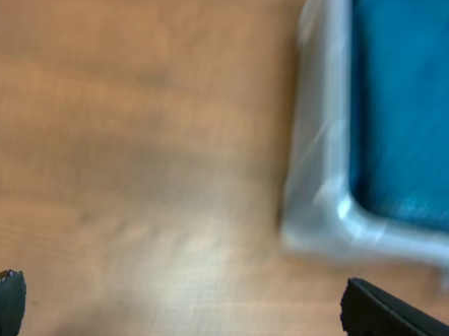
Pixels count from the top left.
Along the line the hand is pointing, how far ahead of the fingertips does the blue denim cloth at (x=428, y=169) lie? about 0.152 meters
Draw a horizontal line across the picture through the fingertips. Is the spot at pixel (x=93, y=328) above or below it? below
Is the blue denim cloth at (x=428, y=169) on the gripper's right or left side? right
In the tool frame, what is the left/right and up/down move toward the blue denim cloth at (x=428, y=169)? 0.185 meters to the right, 0.033 meters down
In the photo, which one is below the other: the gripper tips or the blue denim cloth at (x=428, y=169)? the gripper tips
